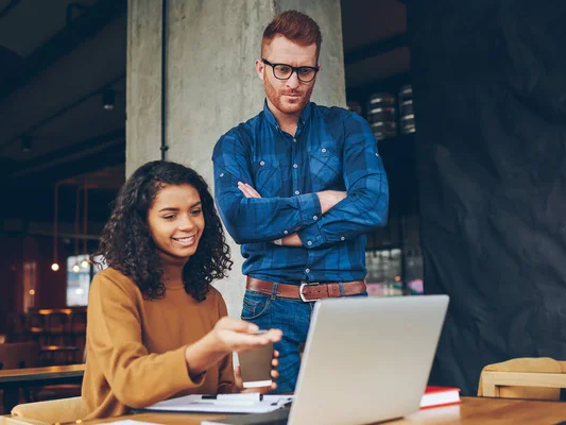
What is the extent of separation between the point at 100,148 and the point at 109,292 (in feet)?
30.5

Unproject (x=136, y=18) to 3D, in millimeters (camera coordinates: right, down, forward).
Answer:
(-904, -1196, 4193)

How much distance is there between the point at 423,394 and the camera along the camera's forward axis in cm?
126

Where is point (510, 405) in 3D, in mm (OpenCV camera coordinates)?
(455, 386, 1373)

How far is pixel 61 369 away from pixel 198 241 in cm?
248

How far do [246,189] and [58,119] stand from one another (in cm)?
757

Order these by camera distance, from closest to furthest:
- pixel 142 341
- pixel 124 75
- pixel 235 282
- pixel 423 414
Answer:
1. pixel 423 414
2. pixel 142 341
3. pixel 235 282
4. pixel 124 75

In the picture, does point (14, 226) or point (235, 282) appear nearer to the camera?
point (235, 282)

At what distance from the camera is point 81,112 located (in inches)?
347

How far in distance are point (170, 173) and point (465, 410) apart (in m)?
0.91

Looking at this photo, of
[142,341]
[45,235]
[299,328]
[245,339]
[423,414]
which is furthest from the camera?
[45,235]

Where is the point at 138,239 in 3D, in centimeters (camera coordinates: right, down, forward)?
(-35, 7, 165)

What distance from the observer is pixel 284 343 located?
2008mm

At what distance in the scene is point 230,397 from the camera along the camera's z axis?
53.9 inches

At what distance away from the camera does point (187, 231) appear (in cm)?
169

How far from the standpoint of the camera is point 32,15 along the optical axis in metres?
6.19

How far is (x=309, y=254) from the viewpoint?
217 centimetres

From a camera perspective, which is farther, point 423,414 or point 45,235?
point 45,235

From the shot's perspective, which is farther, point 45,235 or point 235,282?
point 45,235

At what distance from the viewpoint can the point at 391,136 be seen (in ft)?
18.8

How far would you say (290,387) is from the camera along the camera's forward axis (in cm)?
142

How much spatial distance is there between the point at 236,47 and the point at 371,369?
2637 mm

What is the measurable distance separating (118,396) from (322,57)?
2482 mm
